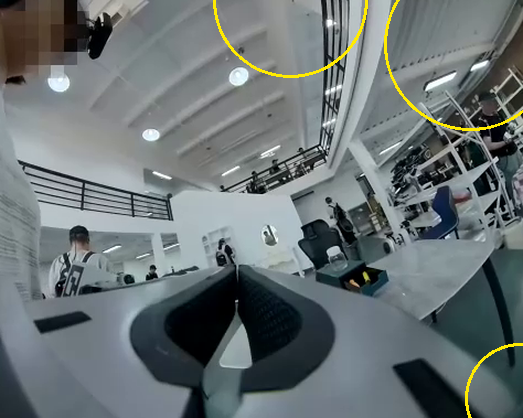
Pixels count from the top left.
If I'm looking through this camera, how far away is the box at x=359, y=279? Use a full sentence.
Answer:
From where the picture was taken, the box at x=359, y=279 is about 0.69 metres away.
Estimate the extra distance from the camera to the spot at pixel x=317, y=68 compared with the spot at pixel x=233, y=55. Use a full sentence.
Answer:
Relative to the spot at pixel x=233, y=55, the spot at pixel x=317, y=68 is further back by 0.85 metres.
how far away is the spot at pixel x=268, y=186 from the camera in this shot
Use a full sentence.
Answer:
The spot at pixel x=268, y=186 is at a depth of 6.53 metres.
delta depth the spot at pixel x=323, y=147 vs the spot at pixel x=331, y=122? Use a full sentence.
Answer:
Taking the spot at pixel x=331, y=122 as the reference, the spot at pixel x=323, y=147 is farther away by 1.82 metres.
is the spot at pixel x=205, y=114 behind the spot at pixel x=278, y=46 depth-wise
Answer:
yes
